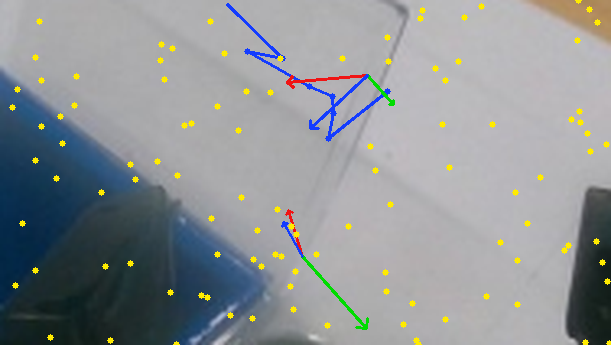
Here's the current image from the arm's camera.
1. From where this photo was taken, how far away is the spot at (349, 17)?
17.6 cm
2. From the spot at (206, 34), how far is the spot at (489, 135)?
13.1 cm
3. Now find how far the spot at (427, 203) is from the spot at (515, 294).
4.5 cm
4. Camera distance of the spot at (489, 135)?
28.1 cm
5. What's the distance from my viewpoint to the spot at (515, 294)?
22.5 cm
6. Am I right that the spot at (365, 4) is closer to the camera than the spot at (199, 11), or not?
Yes
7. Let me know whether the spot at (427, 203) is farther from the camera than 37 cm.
No
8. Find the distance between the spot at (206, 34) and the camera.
20.0 cm
